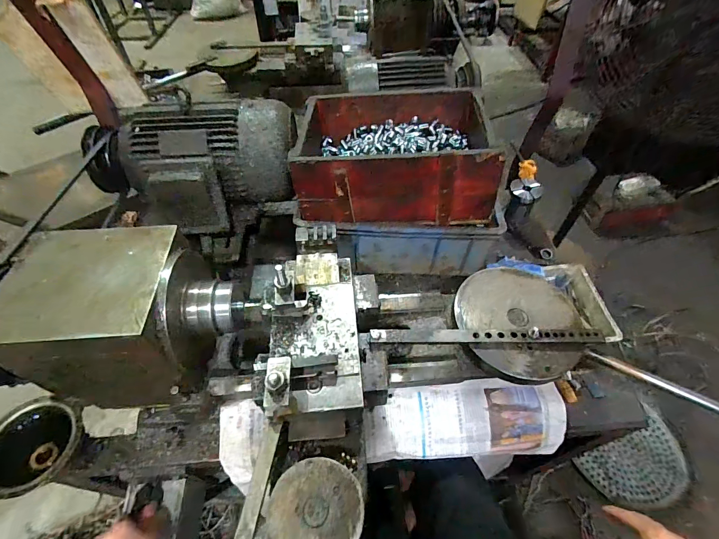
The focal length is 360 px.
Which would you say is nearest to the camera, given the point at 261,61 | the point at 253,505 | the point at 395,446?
the point at 253,505

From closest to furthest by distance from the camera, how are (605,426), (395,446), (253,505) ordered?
(253,505) → (395,446) → (605,426)

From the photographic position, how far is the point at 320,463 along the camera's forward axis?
0.40 m

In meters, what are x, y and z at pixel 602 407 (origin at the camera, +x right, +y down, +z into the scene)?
(0.418, 0.236, 0.615)

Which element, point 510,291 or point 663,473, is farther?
point 663,473

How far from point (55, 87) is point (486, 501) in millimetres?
1168

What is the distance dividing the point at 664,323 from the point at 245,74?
74.10 inches

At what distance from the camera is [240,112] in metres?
0.64

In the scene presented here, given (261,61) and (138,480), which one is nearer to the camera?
(138,480)

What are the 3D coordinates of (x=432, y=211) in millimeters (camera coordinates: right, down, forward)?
(132, -105, 651)

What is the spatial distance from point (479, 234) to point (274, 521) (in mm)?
550

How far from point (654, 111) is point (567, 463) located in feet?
6.09

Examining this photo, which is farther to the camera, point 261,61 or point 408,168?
point 261,61

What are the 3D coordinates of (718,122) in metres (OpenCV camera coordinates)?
(1.634, -0.668, 1.632)

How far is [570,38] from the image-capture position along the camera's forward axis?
68.9 centimetres

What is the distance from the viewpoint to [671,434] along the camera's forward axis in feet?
4.04

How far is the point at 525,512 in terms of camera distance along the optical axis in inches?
43.74

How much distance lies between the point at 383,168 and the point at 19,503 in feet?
5.09

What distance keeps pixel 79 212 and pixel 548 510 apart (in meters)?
2.36

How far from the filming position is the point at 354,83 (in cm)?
86.8

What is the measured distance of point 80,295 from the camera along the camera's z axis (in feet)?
1.30

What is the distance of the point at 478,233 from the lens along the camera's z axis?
67.9 cm

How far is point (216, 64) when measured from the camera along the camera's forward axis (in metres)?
1.15
